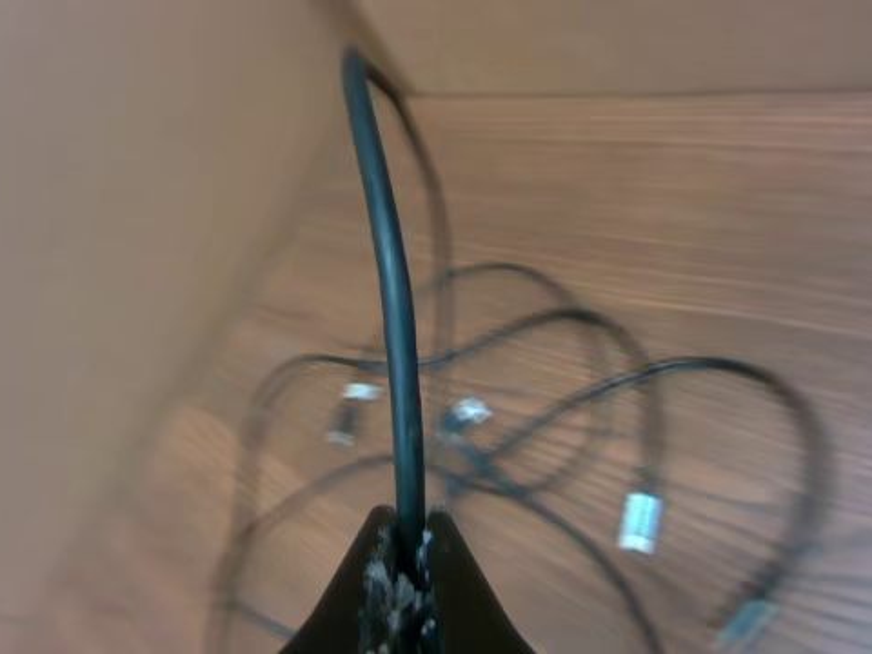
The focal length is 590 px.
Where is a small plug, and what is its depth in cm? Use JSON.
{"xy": [644, 505], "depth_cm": 30.6}
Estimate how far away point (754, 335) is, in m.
0.32
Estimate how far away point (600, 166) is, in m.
0.44
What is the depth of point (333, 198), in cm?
59.3
